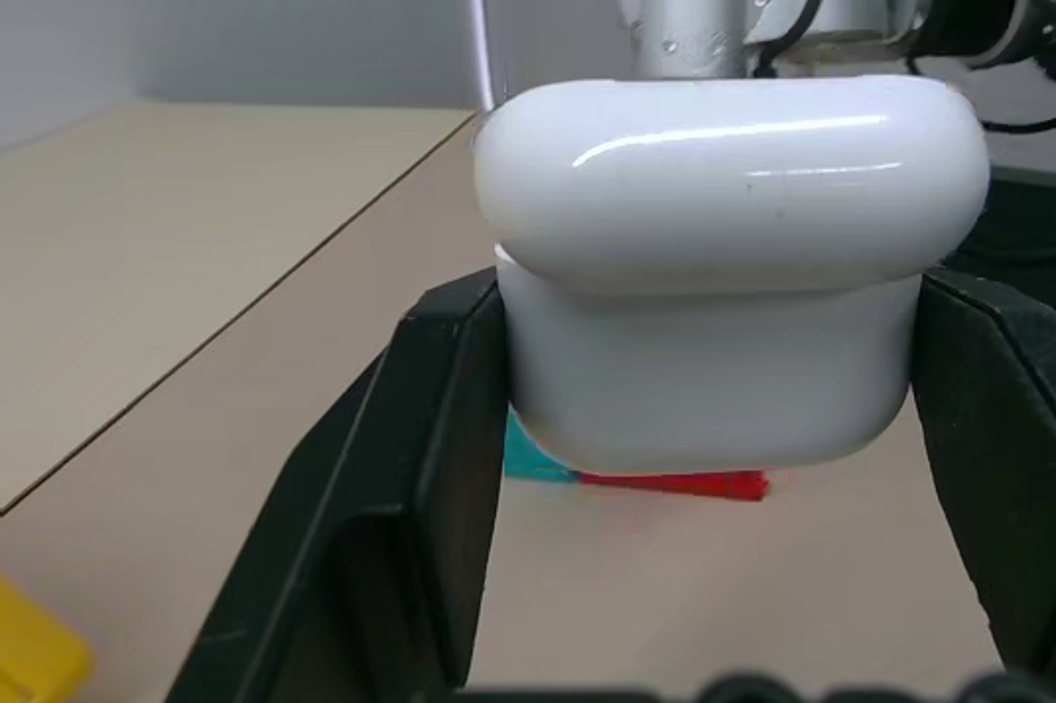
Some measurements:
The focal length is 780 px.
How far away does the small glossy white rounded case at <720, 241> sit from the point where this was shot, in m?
0.075
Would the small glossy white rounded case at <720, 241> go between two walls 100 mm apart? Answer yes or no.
Yes
